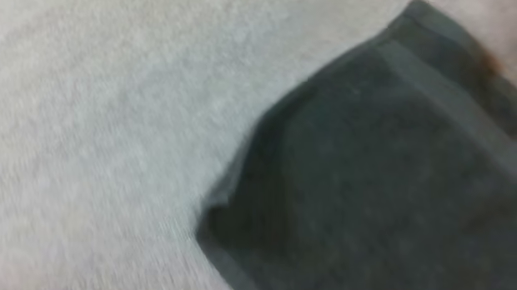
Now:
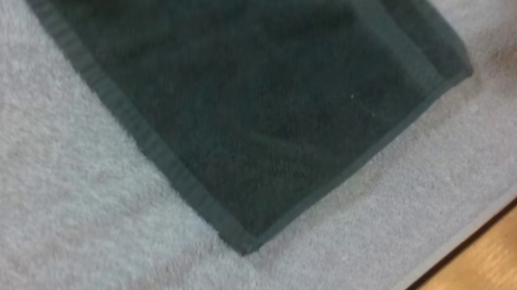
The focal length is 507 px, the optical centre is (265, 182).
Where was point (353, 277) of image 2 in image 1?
out of view
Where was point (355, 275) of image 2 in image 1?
out of view
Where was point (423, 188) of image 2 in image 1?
out of view
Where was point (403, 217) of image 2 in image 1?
out of view
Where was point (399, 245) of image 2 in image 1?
out of view
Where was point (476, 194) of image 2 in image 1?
out of view
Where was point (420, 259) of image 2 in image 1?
out of view
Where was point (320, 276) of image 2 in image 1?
out of view
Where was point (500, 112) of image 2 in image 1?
out of view
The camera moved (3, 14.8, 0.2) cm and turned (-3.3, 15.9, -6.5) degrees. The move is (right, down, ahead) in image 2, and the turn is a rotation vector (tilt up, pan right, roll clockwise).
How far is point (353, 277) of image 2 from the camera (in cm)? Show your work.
Same point in image 1: out of view, so can't triangulate
Depth by eye ≈ 34.5 cm
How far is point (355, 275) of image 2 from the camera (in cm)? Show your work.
Same point in image 1: out of view, so can't triangulate
Depth by eye ≈ 34.5 cm
